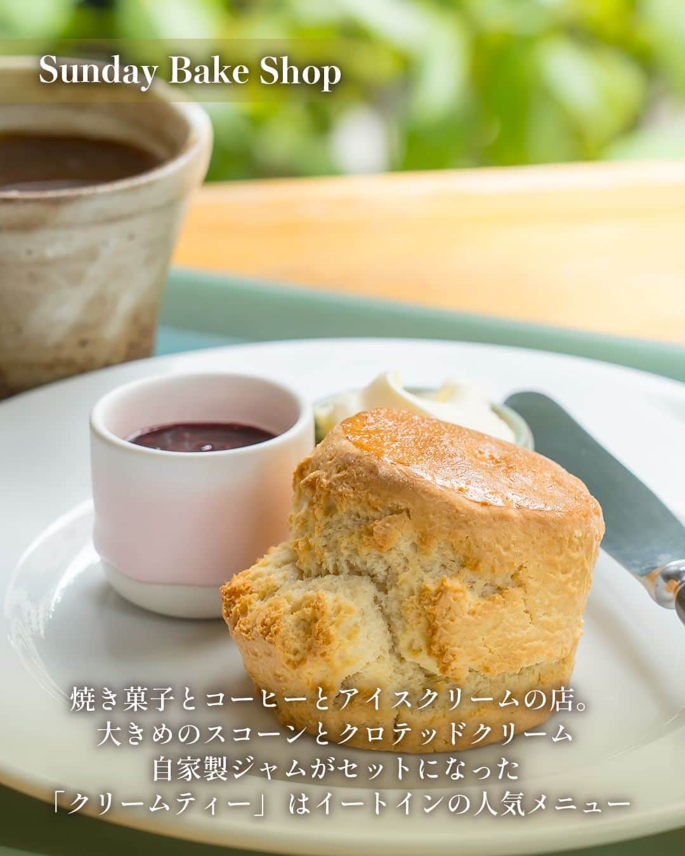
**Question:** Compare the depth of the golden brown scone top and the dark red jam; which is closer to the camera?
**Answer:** The golden brown scone top

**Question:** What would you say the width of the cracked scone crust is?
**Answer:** 6.5 cm

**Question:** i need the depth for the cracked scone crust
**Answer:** 29.8 cm

